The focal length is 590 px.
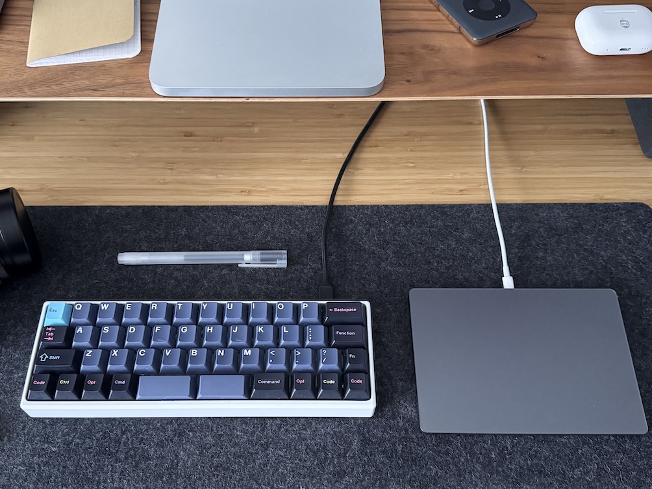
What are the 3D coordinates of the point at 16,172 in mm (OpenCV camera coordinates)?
(-332, -77, 624)

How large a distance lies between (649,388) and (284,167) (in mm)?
408

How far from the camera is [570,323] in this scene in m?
0.53

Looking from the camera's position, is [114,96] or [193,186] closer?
[114,96]

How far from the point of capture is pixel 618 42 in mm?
501

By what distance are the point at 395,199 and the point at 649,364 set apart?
0.28m

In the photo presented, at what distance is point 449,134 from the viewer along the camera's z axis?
2.18 feet

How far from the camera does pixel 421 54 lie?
1.68 ft

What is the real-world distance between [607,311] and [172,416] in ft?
1.31

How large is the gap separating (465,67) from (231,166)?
0.27 m

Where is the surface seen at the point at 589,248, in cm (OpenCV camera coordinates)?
(26, 0, 58)

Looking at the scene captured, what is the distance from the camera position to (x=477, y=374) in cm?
51

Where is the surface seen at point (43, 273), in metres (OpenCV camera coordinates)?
(-0.27, 0.03, 0.57)

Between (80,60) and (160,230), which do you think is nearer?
(80,60)

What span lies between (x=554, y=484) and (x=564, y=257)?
0.21 m

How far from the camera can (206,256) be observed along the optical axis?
568 mm

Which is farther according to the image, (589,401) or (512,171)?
(512,171)

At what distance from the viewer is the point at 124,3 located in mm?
526

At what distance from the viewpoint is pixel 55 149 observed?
64cm

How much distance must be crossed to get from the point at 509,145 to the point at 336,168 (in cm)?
20

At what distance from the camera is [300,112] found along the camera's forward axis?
26.9 inches
